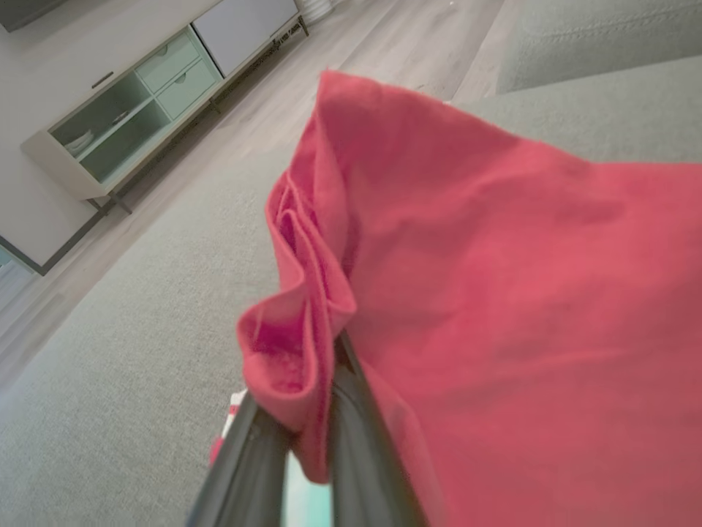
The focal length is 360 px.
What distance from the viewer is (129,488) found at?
16.4 centimetres

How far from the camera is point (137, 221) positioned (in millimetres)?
1628

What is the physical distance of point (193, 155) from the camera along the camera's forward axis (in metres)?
1.94

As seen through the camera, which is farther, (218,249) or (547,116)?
(218,249)

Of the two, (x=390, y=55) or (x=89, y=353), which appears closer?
(x=89, y=353)

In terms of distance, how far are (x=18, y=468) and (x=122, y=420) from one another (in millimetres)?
114

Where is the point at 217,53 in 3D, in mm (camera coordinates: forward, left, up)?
(2080, 771, 1216)

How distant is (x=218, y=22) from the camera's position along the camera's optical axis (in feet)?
6.81

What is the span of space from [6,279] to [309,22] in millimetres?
2868

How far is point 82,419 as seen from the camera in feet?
0.71

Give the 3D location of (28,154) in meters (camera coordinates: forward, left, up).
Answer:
(1.627, 1.604, 0.558)

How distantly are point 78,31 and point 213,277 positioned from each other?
237.9cm

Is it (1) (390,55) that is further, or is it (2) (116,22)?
(2) (116,22)

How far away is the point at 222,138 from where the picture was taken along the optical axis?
1906mm

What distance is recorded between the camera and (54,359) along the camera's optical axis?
298 mm

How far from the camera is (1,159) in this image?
1.56 m

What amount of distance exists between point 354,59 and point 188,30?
0.94 m
